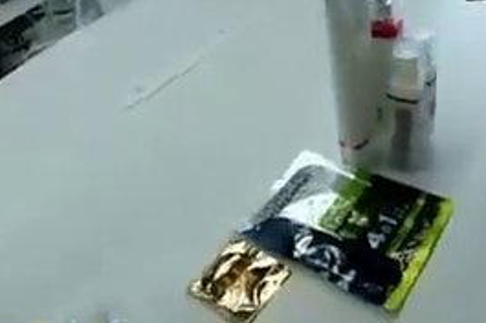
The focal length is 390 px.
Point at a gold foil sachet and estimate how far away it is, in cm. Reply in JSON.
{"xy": [243, 279], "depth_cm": 30.1}
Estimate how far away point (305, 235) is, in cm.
31.8
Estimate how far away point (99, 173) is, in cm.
44.5
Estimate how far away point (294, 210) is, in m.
0.341
